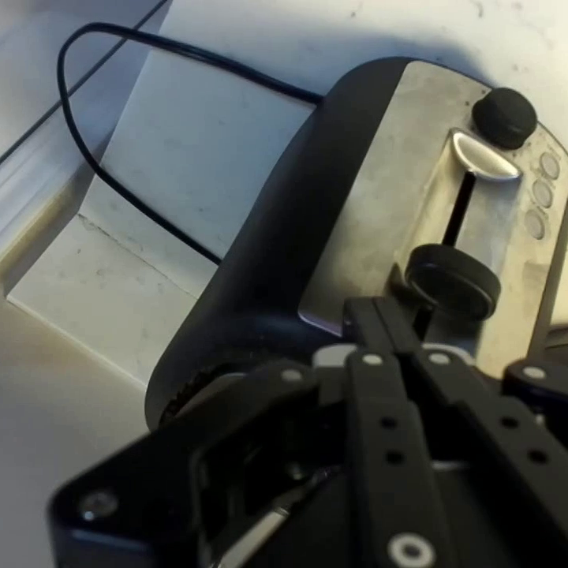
depth to the round knob:
10.0in.
gripper opening for the round knob:
1.1in.
